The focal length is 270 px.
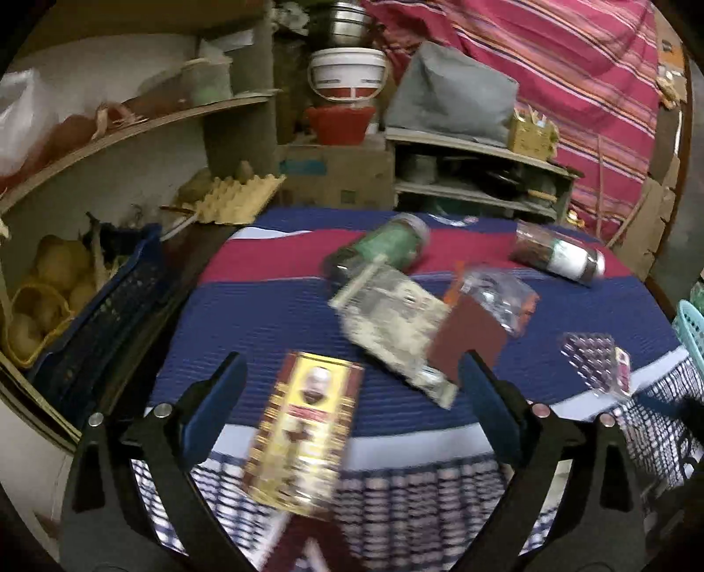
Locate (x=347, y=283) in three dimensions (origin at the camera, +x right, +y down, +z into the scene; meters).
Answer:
(-0.004, 0.003, 0.243)

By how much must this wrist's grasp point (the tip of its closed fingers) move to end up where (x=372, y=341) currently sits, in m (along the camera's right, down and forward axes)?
(0.016, 0.012, 0.074)

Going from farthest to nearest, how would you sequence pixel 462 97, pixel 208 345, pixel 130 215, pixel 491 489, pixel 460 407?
pixel 462 97 > pixel 130 215 > pixel 208 345 > pixel 460 407 > pixel 491 489

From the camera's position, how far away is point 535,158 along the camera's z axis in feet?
2.527

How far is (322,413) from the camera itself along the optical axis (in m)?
0.167

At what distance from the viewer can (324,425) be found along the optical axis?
0.160 m

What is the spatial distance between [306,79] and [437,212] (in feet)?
2.556

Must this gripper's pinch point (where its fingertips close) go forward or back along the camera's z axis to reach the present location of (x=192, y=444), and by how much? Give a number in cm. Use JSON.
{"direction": "back", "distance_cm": 7.2}

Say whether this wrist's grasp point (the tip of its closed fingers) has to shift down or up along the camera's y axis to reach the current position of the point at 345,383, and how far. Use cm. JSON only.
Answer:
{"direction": "down", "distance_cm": 3.9}

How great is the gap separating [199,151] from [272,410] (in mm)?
881

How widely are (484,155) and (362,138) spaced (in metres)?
0.486

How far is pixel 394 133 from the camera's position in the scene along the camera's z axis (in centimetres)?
84.7

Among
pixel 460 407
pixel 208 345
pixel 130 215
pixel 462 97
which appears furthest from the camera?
pixel 462 97

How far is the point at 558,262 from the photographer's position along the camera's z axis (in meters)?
0.292

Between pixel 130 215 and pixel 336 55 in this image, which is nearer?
pixel 130 215

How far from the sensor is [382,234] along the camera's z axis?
0.280 metres

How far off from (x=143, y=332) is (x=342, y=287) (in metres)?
0.340

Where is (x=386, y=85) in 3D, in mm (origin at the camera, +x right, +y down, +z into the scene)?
(146, -822, 926)

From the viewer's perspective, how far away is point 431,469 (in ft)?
0.485

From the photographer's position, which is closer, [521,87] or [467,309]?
[467,309]

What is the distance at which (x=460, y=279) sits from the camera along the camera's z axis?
0.286 meters

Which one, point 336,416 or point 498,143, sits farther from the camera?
point 498,143

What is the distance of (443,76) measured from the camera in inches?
28.42

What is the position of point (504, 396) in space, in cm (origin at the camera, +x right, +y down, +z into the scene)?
(5.1, 3.9, 7.4)

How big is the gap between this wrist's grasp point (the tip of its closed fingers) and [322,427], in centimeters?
7.0

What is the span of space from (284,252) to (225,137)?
66.6 centimetres

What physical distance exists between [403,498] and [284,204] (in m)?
0.880
